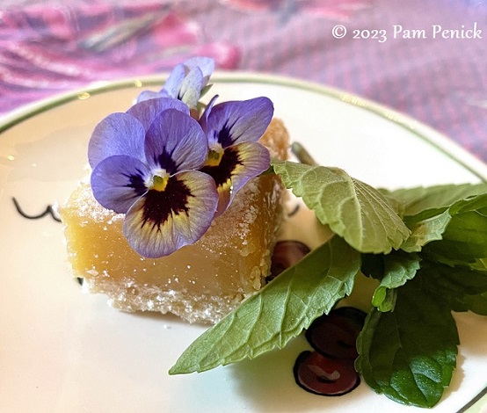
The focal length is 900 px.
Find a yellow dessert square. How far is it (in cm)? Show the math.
Position in the image: (190, 265)
Edges: (72, 272), (276, 230)
Span in pixels = sqrt((276 - 72)^2 + (272 - 230)^2) = 208 px
Physical span ≈ 4.1 cm
Distance = focal length * physical span / span in pixels = 900 * 4.1 / 208 = 17.7 cm
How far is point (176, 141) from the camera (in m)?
0.167
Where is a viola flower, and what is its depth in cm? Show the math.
Position in the image: (155, 176)
Edges: (134, 105), (174, 249)
Span in pixels = sqrt((174 - 134)^2 + (249 - 105)^2) = 149 px
Physical span ≈ 2.8 cm
Distance = focal length * physical span / span in pixels = 900 * 2.8 / 149 = 16.9 cm
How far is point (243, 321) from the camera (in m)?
0.166
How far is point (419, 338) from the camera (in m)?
0.171
